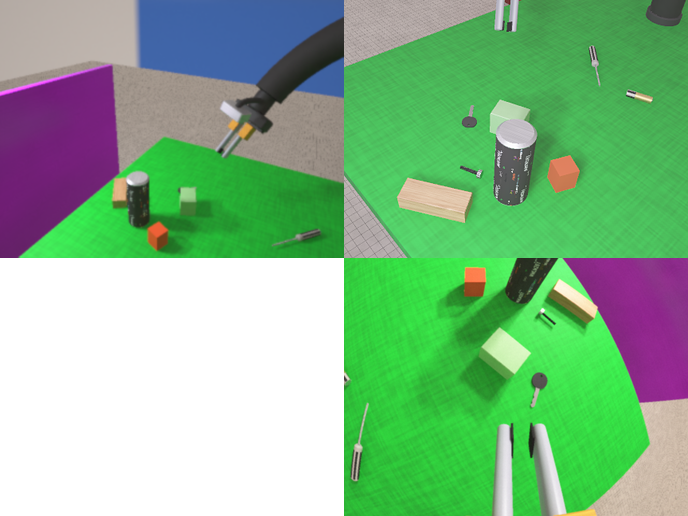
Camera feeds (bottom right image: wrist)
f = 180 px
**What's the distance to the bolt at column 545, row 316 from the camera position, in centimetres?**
30.0cm

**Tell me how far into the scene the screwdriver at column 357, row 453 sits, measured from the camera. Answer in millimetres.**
187mm

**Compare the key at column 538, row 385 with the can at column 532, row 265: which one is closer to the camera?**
The can

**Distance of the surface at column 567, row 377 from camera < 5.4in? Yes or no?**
No

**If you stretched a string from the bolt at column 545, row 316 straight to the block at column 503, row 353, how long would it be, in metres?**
0.127m

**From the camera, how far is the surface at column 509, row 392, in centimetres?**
27.7cm

